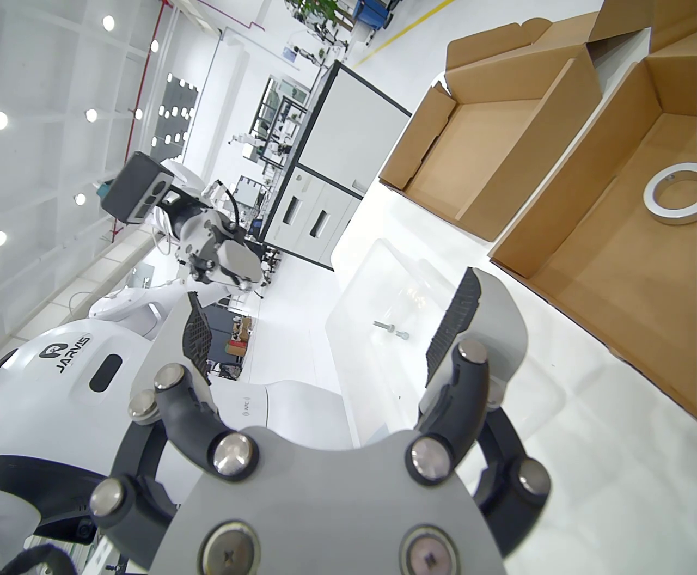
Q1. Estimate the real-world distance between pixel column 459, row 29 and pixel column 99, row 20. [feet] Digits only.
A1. 15.9

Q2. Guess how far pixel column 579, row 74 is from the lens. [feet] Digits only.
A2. 0.8

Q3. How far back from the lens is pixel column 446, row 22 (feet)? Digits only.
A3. 7.0

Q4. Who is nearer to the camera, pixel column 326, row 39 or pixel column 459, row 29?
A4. pixel column 459, row 29

